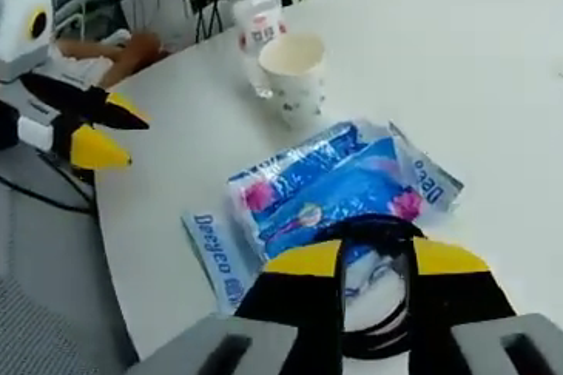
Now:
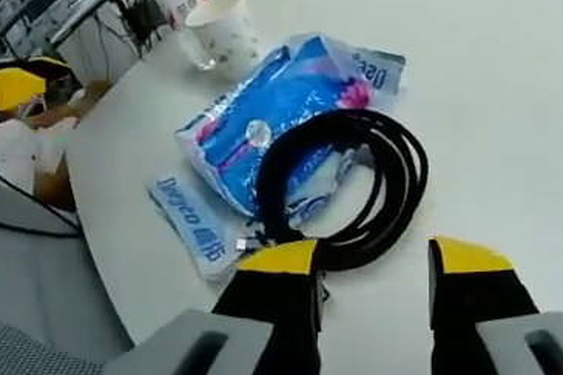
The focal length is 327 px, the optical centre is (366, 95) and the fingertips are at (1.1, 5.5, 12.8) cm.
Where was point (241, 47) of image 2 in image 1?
[308, 103]
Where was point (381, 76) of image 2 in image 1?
[437, 193]
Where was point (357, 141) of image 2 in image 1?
[397, 250]
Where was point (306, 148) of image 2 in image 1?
[350, 244]
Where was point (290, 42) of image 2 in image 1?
[360, 125]
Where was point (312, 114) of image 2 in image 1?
[364, 210]
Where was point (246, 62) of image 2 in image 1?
[308, 117]
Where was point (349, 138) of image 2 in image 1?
[390, 246]
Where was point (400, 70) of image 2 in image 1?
[455, 195]
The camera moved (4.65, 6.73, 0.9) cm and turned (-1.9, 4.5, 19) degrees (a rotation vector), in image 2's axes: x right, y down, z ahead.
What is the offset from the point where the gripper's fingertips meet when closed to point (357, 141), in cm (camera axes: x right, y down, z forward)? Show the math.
In image 1: (397, 250)
Lens distortion: too large to triangulate
Depth by eye ≈ 22.0 cm
Right of the camera = (x - centre x) × depth / focal length = (357 - 366) × 22.0 / 327 = -0.6 cm
Down from the camera = (y - centre y) × depth / focal length = (141 - 95) × 22.0 / 327 = 3.1 cm
From the fingertips = (right, down, depth) - fingertips = (-0.6, 3.1, 22.0) - (1.1, 5.5, 12.8) = (-1.7, -2.4, 9.2) cm
Would closing now pinch that exact spot? no
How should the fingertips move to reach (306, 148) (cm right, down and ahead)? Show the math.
In image 1: (350, 244)
Lens distortion: too large to triangulate
Depth by eye ≈ 22.0 cm
Right of the camera ≈ -4.2 cm
Down from the camera ≈ 3.7 cm
From the fingertips = (right, down, depth) - fingertips = (-4.2, 3.7, 22.0) - (1.1, 5.5, 12.8) = (-5.3, -1.8, 9.2) cm
Would closing now pinch that exact spot? no
